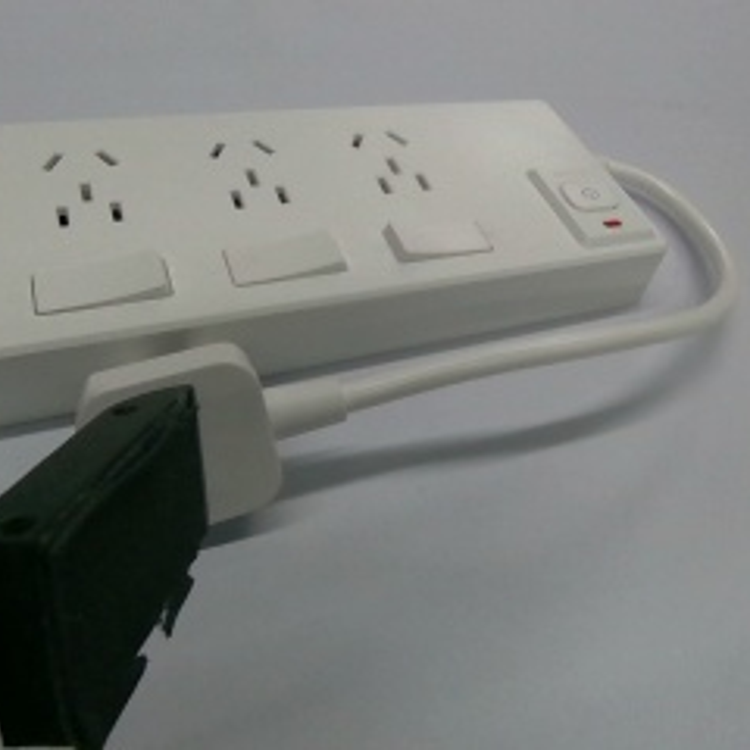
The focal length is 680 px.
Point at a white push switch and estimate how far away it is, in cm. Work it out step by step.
Location: (120, 279)
Endpoints: (32, 291), (165, 272)
Apparent span = sqrt((165 - 32)^2 + (291 - 272)^2) = 134 px
True span: about 2.9 cm
Distance from the camera = focal length * true span / apparent span = 680 * 2.9 / 134 = 14.7 cm
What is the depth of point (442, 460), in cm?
17.8
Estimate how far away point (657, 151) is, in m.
0.300
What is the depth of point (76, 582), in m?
0.064
